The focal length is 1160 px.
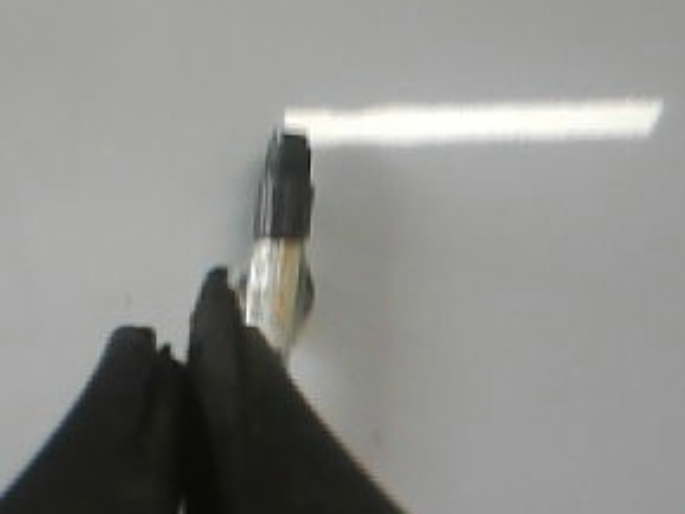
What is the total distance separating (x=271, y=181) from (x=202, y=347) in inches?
11.19

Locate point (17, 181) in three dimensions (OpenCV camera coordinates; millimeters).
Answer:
(-117, -27, 409)

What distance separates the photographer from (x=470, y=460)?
1.438 ft

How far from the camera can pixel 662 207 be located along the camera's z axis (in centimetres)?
43.9

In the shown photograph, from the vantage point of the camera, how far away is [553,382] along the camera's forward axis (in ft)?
1.442

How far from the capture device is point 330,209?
1.391ft

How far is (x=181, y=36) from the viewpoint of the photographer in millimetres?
412

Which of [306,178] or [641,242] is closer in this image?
[306,178]

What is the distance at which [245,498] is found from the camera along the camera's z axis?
0.087 m

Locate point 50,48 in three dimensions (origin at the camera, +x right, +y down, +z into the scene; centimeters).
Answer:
(-10.5, -7.5, 40.6)

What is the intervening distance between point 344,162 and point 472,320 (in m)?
0.073

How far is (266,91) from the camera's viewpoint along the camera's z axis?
0.417m

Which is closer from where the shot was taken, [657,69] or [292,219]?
[292,219]

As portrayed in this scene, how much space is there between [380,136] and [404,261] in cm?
4.6

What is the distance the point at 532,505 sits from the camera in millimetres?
442

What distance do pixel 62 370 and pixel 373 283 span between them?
11.7 cm

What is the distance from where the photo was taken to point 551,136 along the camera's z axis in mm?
432

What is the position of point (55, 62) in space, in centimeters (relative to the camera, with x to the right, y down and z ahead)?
(-10.3, -7.0, 40.6)

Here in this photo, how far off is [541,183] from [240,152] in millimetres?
109

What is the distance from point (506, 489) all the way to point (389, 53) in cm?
16.2
